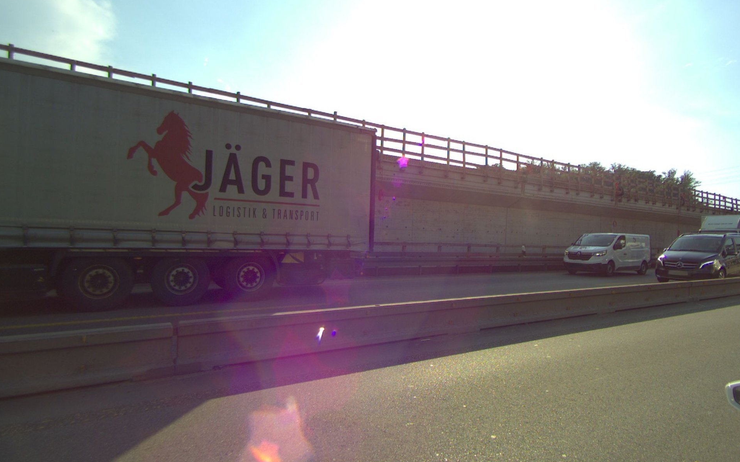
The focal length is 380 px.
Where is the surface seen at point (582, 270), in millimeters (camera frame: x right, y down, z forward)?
(9823, 1778, 17577)

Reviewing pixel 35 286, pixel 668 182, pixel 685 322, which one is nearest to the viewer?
pixel 35 286

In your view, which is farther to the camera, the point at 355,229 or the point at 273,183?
the point at 355,229

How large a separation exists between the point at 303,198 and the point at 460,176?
12811mm

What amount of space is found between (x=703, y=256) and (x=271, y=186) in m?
15.2

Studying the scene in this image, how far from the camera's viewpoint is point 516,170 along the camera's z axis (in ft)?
70.9

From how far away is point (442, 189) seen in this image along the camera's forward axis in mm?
19478

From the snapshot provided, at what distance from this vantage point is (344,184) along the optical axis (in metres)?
9.11

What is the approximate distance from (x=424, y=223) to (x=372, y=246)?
1056 centimetres

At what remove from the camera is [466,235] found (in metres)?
21.3

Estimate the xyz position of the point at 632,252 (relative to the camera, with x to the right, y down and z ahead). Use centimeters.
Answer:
(1243, 99, 1798)

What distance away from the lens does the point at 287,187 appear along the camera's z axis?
27.7 feet

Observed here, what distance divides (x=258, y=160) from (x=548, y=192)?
20223 mm

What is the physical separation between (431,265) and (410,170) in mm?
4534

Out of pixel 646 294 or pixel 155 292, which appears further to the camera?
pixel 646 294

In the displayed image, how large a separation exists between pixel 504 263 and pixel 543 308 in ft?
40.0

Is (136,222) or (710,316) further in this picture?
(710,316)

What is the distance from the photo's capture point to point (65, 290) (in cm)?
852

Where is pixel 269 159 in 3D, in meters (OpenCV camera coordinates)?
(-2.14, -1.46, 8.18)

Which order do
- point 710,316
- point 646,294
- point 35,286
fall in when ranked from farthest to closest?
point 646,294 > point 710,316 > point 35,286

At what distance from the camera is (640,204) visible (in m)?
29.1

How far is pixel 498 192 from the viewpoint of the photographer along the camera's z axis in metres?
21.2

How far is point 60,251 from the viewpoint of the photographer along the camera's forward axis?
6945 mm
